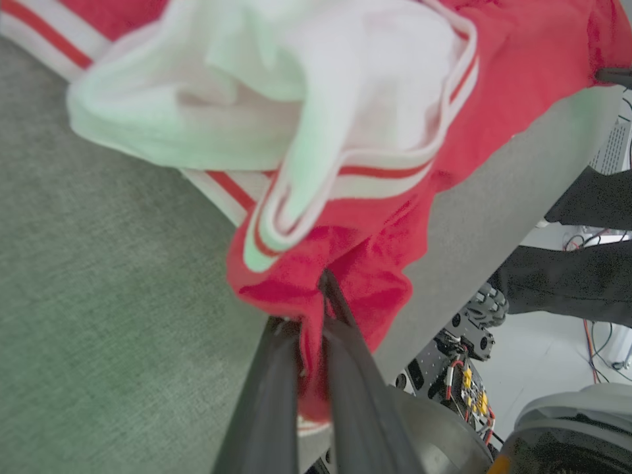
* **closer to camera (point (459, 291) vs point (176, 173)):** point (176, 173)
* **Euclidean point (62, 167)–point (202, 201) (millimeters):** 49
* **point (176, 173) ↔ point (65, 263) distance (millimeters):** 49
* **measured depth of point (516, 161) (millimeters):** 290
* **direct distance point (516, 161)–point (185, 324) (millimeters):** 299
* **camera proximity point (202, 201) vs point (65, 263):** point (65, 263)
* **sensor-to-point (185, 324) distance (millimeters):** 134
* **depth to point (62, 167) (millimeters):** 109
